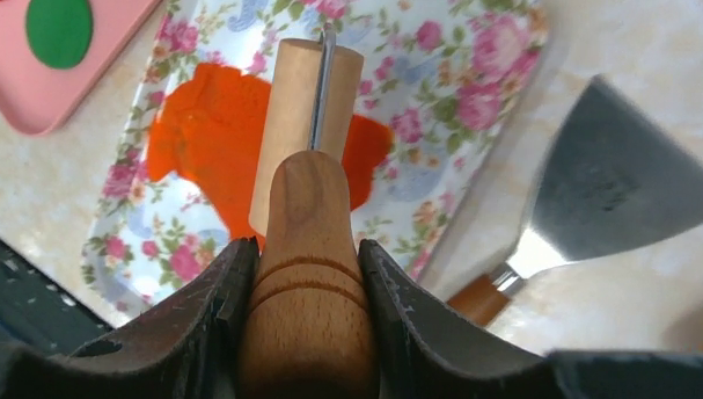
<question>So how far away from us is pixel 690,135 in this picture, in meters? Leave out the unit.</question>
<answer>0.252</answer>
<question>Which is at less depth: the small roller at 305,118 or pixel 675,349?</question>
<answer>small roller at 305,118</answer>
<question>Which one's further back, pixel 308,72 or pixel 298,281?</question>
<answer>pixel 308,72</answer>
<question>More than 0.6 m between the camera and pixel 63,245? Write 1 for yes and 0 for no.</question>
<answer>0</answer>
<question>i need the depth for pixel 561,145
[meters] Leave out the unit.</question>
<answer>0.268</answer>
